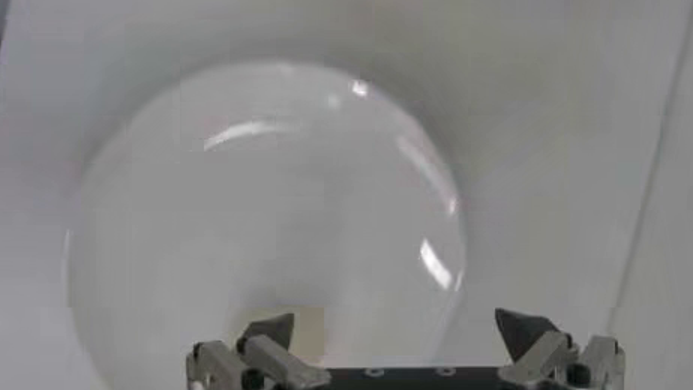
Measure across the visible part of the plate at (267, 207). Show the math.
Physical span ≈ 30.6 cm
Opposite edges: (70, 292), (450, 174)
Span in the image = √((450 - 70)² + (292 - 174)²) = 398 px
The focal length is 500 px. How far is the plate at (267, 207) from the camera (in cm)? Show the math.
Distance from the camera = focal length × physical span / span in the image = 500 × 30.6 / 398 = 38.4 cm
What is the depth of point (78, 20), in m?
0.348
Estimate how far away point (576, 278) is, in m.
0.504
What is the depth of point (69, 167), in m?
0.355
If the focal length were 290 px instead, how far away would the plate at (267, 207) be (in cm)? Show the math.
Distance from the camera = focal length × physical span / span in the image = 290 × 30.6 / 398 = 22.3 cm
